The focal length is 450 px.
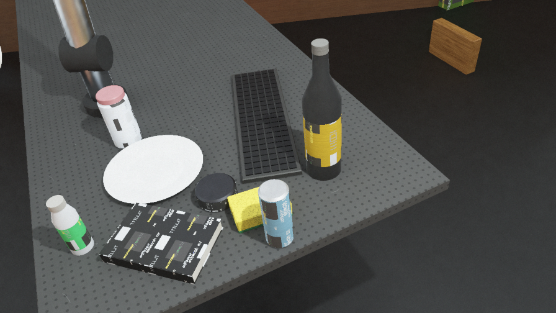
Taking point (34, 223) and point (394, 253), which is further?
point (394, 253)

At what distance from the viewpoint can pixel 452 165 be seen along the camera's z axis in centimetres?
206.2

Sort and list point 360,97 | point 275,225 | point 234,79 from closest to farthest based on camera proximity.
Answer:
1. point 275,225
2. point 234,79
3. point 360,97

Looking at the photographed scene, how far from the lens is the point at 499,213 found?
6.019ft

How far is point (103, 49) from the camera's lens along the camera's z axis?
3.689ft

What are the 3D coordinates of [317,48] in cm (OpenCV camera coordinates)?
(6.8, -18.6, 77.0)

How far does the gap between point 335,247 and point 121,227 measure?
1080 millimetres

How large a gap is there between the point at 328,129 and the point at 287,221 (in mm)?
197

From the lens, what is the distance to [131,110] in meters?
1.055

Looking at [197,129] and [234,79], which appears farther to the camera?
[234,79]

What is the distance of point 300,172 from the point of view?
3.157 ft

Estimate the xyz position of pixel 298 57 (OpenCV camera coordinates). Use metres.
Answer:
(0.060, -0.297, 1.344)

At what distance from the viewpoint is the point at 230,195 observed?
899 millimetres

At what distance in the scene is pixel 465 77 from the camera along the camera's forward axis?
2.580 m

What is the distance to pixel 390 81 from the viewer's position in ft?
8.582

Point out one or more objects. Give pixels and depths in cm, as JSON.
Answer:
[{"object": "book", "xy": [162, 242], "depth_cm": 83.3}, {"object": "bottle", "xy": [322, 117], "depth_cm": 83.9}, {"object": "can", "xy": [276, 213], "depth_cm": 76.1}]

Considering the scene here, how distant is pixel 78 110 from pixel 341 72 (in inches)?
71.31

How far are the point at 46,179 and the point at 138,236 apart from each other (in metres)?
0.341
